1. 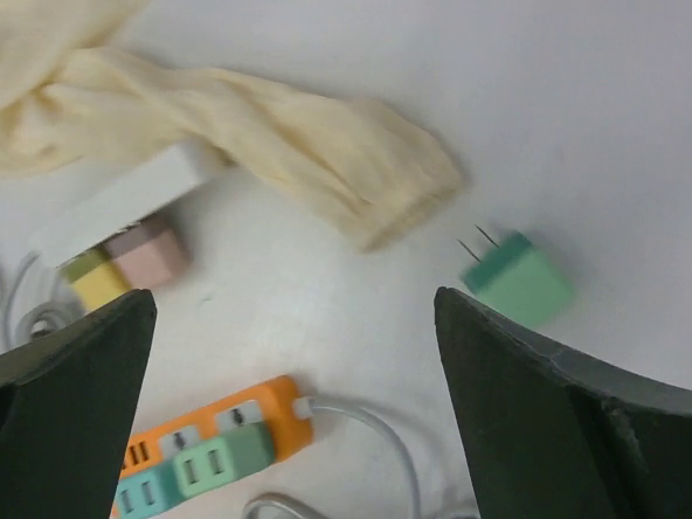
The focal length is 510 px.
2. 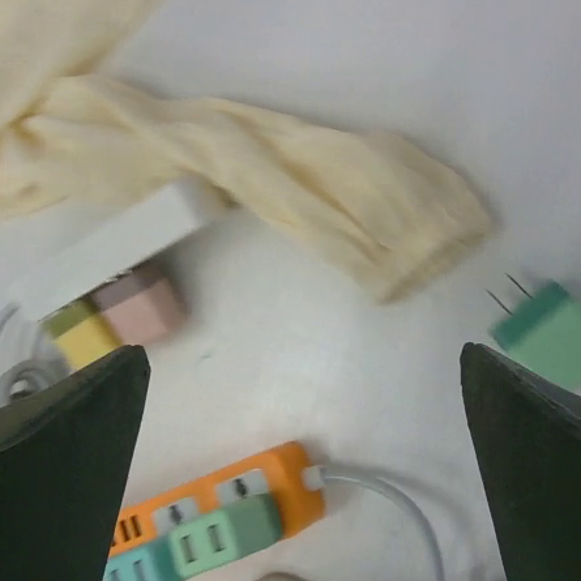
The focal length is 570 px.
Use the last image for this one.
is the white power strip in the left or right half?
left
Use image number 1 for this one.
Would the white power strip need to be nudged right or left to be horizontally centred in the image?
right
